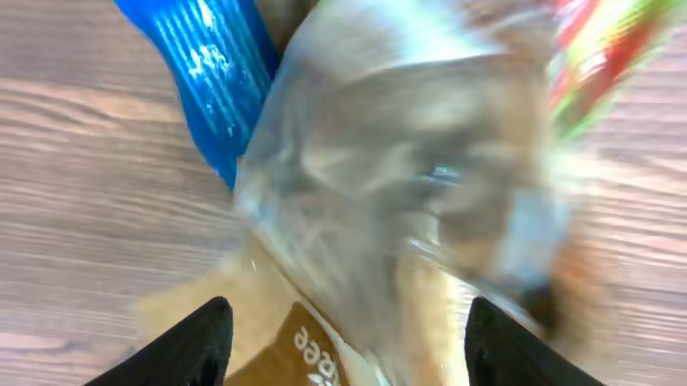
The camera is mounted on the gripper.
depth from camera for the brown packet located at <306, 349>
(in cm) Approx. 14.6 cm
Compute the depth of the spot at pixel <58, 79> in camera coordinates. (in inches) Approx. 6.2 in
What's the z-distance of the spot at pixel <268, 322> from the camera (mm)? Approx. 210 mm
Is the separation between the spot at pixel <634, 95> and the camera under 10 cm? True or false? False
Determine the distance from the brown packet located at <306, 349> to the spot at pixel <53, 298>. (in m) Approx. 0.173 m
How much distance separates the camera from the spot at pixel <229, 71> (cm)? Approx. 11.8 cm
